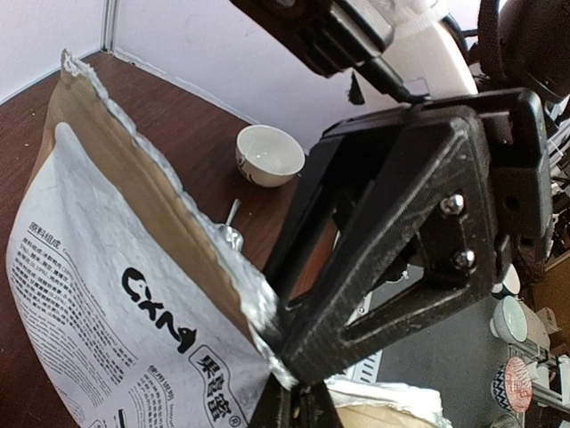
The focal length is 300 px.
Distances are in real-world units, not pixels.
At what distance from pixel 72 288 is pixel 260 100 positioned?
1.947 ft

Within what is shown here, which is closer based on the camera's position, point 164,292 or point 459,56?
point 459,56

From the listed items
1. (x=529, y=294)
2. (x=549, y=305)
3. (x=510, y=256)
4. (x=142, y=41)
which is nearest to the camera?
(x=510, y=256)

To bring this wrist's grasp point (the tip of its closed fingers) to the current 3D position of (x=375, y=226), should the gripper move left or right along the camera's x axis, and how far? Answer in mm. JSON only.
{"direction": "right", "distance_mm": 19}

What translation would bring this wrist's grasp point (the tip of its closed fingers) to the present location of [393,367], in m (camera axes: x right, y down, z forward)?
(0.151, 0.167, 0.310)

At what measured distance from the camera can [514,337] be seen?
0.483m

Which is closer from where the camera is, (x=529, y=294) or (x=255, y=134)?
(x=255, y=134)

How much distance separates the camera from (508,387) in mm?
403

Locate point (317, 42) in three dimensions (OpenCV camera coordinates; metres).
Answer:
(0.008, -0.057, 0.084)

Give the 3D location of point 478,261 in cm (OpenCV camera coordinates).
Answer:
(6.1, 1.3, 8.5)

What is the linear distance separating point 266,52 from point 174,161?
29.7 cm

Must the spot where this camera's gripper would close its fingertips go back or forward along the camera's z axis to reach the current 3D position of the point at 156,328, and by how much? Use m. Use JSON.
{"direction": "forward", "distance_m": 0.018}

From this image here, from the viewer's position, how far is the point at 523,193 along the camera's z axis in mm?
79

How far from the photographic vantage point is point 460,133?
7.0 cm

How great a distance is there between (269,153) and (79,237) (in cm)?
42.3

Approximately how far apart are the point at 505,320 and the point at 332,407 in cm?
63.4

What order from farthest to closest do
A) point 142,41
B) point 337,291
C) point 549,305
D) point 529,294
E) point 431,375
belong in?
point 529,294 > point 549,305 > point 142,41 > point 431,375 > point 337,291

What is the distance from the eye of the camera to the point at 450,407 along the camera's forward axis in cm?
39.1

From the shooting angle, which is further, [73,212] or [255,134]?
[255,134]

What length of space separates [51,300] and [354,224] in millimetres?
150

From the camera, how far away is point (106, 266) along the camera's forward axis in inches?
4.39

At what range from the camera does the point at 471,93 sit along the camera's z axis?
0.284 ft

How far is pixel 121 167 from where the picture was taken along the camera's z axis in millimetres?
102

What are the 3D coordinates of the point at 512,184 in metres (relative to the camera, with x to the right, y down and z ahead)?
(0.072, -0.013, 0.080)

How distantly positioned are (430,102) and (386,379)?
0.410 m

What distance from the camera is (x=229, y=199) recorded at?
18.36 inches

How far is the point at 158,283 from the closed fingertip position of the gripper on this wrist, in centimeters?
6.3
